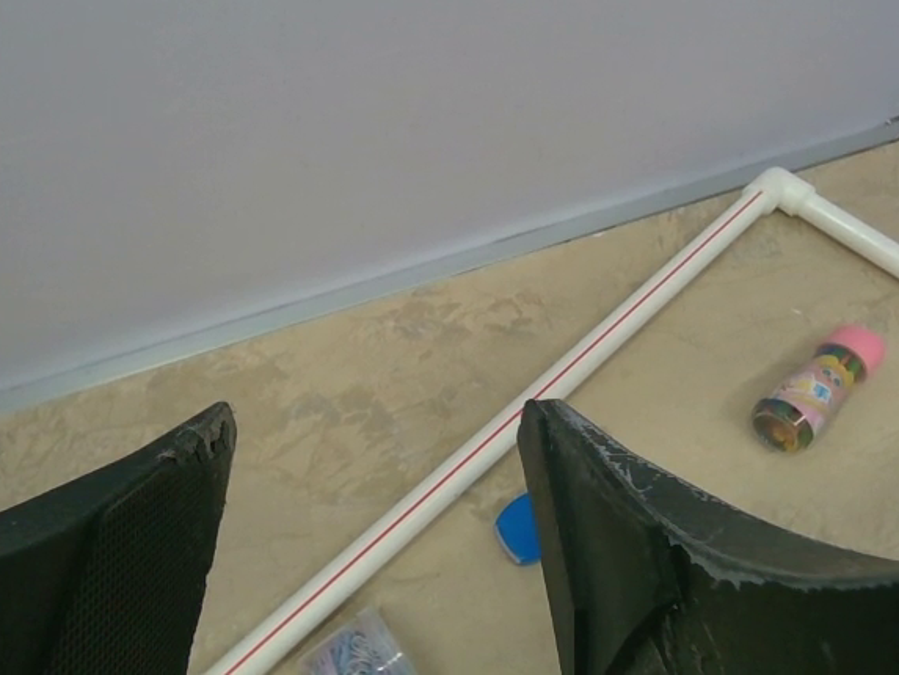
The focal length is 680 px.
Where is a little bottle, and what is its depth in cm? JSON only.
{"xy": [813, 393], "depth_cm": 49.4}
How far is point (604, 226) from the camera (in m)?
0.65
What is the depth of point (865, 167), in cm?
69.3
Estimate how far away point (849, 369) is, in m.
0.51
